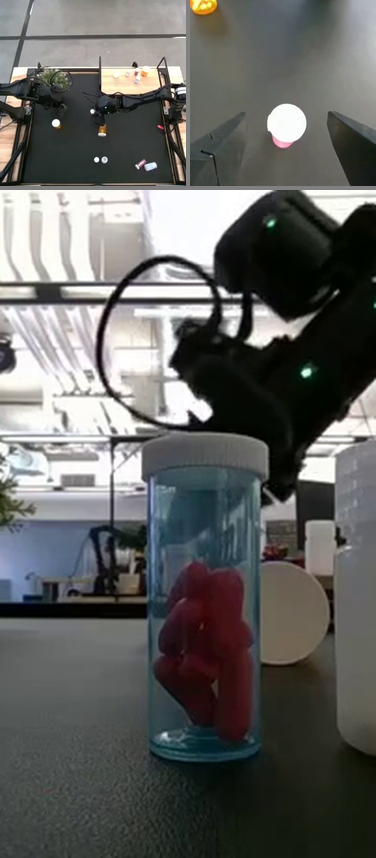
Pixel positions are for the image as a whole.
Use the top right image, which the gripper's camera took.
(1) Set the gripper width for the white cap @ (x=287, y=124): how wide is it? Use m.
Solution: Around 0.027 m, I'd say.
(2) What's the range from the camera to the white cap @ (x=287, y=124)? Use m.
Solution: I'd estimate 0.117 m.
